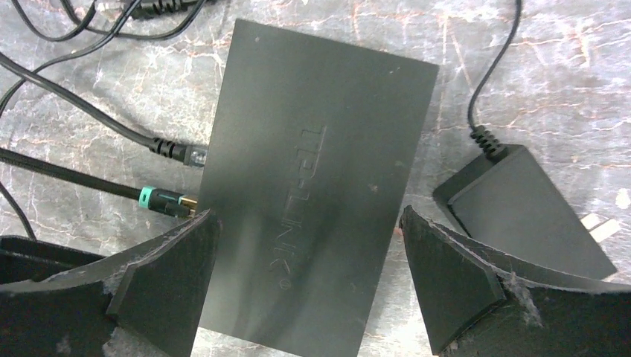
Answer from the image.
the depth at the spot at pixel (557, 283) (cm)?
That's 6.6 cm.
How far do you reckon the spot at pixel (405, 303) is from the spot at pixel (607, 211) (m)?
I'd say 0.120 m.
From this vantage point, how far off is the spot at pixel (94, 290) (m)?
The camera is 0.065 m from the spot at pixel (94, 290).
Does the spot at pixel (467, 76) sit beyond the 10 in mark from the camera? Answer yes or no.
no
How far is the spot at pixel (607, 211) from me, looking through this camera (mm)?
I'd say 173 mm.
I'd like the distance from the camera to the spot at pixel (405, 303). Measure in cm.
I'd estimate 18.7 cm.
